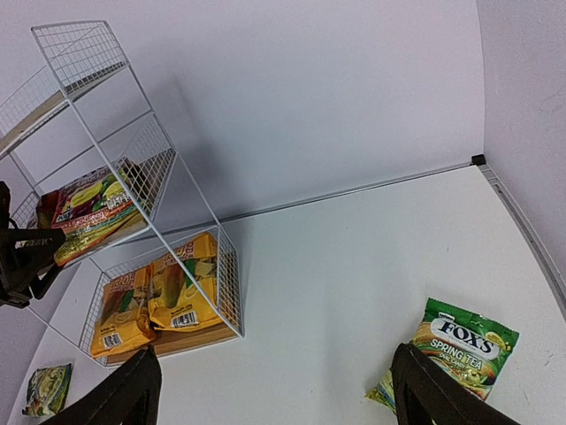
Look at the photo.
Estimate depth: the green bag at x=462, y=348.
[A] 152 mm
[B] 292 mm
B
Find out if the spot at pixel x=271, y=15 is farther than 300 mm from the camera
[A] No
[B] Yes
B
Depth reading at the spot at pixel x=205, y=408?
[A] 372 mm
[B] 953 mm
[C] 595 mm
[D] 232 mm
A
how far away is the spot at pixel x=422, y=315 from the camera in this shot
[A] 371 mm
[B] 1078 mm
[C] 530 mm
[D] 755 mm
A
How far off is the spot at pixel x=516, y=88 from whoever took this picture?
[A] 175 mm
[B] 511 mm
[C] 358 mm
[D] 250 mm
C
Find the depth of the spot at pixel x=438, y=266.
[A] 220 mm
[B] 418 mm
B
